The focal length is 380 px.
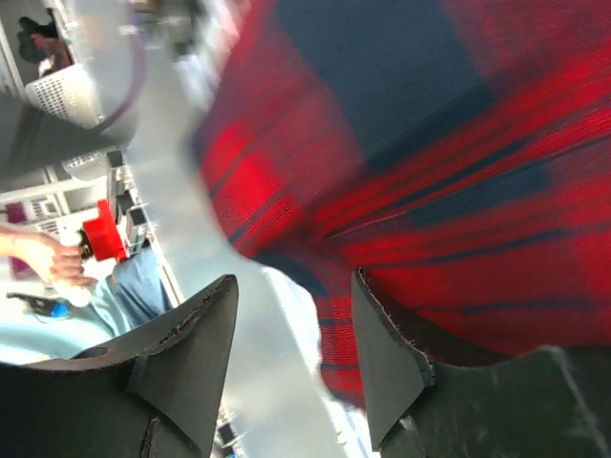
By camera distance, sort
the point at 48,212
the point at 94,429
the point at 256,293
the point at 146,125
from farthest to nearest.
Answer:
the point at 48,212 > the point at 146,125 > the point at 256,293 > the point at 94,429

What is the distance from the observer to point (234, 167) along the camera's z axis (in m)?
0.158

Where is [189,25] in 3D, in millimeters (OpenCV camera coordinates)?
(-90, -158, 285)

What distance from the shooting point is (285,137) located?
0.451 feet

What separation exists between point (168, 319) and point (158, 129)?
39.2 cm

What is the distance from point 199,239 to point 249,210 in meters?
0.320

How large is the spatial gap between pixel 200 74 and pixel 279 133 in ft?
0.646

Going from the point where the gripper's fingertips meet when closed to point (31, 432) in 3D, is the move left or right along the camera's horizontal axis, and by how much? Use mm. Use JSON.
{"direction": "left", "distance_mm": 26}

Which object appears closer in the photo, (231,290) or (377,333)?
(377,333)

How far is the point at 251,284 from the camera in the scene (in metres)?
0.362

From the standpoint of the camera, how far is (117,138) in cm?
14.4

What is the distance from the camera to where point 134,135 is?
20.82 inches

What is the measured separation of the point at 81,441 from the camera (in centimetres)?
5.0

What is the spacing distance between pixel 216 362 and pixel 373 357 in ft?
0.146

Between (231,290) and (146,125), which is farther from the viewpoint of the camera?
(146,125)

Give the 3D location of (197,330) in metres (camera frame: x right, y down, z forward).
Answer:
(-0.026, 0.024, 0.090)

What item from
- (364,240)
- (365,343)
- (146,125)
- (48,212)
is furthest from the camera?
(48,212)

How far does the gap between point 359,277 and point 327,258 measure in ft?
0.065

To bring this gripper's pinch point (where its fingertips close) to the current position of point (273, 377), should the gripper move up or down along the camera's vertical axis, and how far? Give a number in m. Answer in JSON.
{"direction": "down", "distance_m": 0.131}

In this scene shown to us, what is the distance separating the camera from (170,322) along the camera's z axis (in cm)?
9.4

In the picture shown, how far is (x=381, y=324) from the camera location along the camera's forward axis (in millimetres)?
92

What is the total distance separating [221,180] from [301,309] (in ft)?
0.493

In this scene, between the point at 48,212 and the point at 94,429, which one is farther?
the point at 48,212

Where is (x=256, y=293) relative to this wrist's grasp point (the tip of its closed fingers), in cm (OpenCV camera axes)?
(-4.3, 3.9, 21.1)

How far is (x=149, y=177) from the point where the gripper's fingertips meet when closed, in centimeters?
48.4

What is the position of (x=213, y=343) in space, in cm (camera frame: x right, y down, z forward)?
(-2.6, 3.1, 10.4)

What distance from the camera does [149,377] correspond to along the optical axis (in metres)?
0.063
